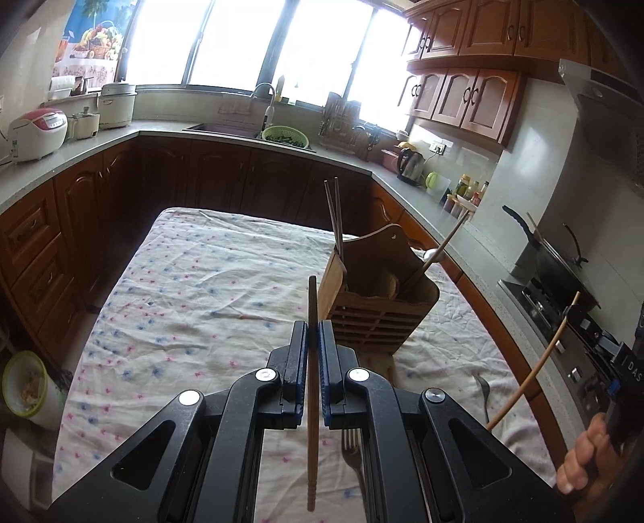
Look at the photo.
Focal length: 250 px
| distance camera to pixel column 504, row 295 (inches) | 22 |
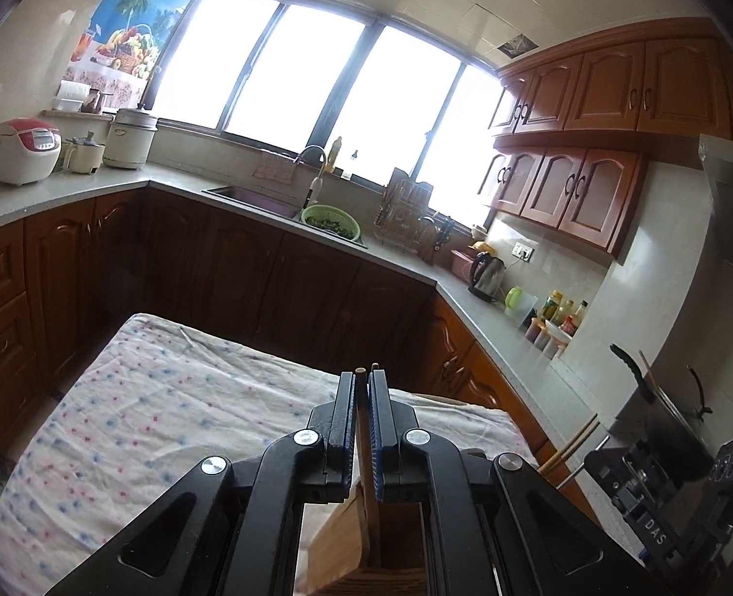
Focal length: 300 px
| distance camera to pixel column 430, row 292 (inches) | 54 |
